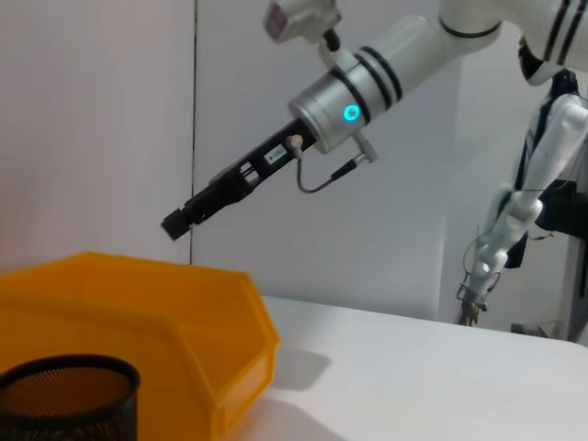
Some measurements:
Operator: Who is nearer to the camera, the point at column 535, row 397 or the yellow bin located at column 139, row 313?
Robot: The yellow bin located at column 139, row 313
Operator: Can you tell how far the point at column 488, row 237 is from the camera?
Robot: 183.0 cm
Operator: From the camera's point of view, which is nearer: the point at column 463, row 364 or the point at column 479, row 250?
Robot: The point at column 463, row 364
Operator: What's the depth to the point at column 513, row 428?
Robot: 51.3 cm
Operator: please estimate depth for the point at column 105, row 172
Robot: 68.2 cm
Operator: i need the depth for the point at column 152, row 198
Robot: 79.4 cm
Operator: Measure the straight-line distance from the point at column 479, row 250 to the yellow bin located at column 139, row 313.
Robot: 162.2 cm
